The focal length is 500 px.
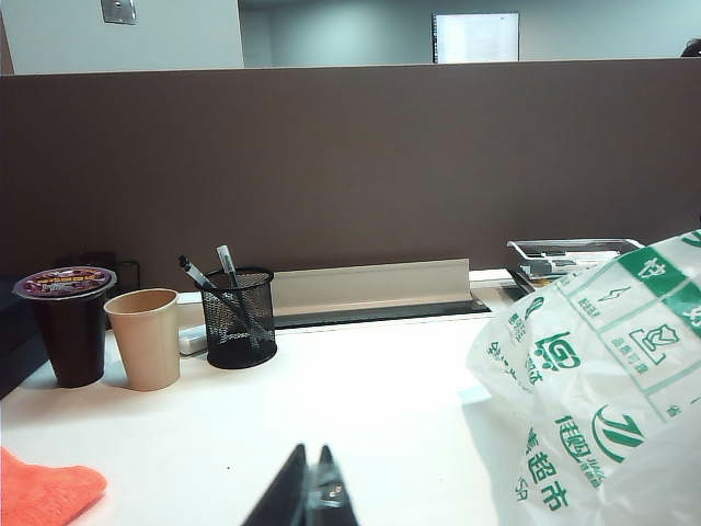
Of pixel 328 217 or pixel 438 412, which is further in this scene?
pixel 328 217

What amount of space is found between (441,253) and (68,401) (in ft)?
1.799

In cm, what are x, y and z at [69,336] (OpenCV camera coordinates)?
(-30.2, 7.6, 52.1)

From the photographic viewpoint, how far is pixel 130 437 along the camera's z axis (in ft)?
1.496

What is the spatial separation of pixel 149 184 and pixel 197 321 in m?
0.208

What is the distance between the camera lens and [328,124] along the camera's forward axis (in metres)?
0.726

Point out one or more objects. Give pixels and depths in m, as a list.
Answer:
- brown cubicle partition [351,164]: 0.747 m

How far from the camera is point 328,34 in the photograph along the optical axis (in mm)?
4746

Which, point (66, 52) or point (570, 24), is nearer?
point (66, 52)

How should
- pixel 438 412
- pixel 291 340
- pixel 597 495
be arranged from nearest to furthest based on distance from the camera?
pixel 597 495
pixel 438 412
pixel 291 340

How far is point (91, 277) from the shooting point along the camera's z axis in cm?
54.7

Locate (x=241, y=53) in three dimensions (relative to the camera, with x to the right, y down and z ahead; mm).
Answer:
(-539, -961, 2274)

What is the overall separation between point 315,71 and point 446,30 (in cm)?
337.0

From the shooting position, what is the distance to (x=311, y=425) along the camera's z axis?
0.463 m

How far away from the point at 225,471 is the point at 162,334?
17.7cm

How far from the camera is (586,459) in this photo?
0.277m

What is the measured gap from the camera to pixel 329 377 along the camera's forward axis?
548 millimetres

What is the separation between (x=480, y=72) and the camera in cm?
73.4
